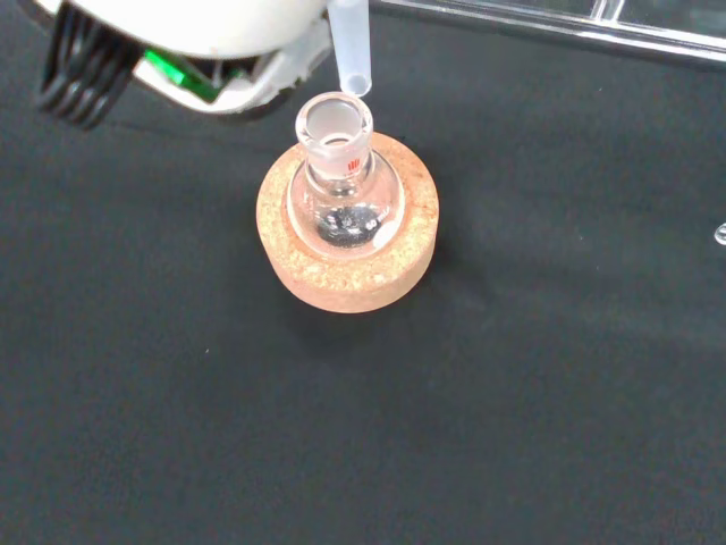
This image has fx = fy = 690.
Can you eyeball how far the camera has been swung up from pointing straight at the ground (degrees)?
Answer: 23
